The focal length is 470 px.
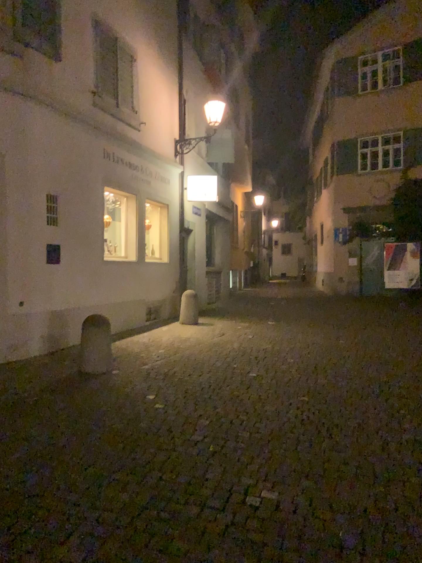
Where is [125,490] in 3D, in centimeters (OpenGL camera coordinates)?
(-53, -135, -294)

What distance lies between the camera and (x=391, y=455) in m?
3.54

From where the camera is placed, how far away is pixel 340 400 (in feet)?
15.6

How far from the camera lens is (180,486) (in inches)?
118

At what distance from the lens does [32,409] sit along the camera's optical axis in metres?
4.26

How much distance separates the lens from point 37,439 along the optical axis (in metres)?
3.64

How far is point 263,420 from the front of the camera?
4223 millimetres

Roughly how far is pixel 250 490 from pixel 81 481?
3.59 ft

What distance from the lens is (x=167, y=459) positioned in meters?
3.38

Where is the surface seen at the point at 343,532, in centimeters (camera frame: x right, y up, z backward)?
(73, -141, -256)

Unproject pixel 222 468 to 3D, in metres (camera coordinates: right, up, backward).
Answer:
(0.08, -1.35, -3.27)

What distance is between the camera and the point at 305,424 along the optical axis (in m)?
4.12

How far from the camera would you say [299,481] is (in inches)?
122

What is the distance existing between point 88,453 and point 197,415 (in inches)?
44.9
